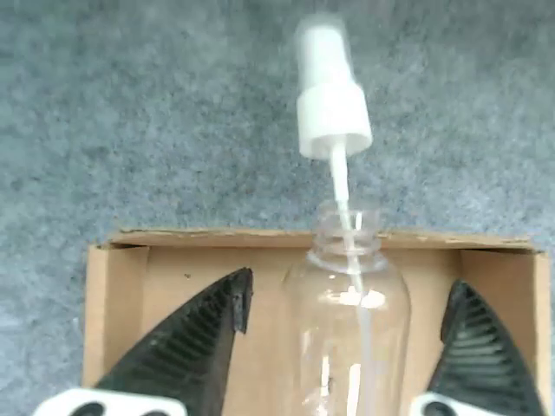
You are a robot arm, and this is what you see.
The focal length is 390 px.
- closest between the spot at (527, 255) and the spot at (484, 70): spot at (527, 255)
- closest between the cardboard box at (117, 304) and the spot at (446, 393): spot at (446, 393)
- estimated depth of the spot at (1, 221) (centimetres): 15.3
- distance camera to the spot at (17, 150) (centimetres): 15.5
- the spot at (380, 125) depth (centimetres): 17.7
- the spot at (106, 48) z distance from camera (centimetres): 16.1
- real distance the cardboard box at (117, 304) to the spot at (484, 70) (centimetres): 18.6
- the spot at (1, 221) to the spot at (527, 255) dist (centimetres): 20.0
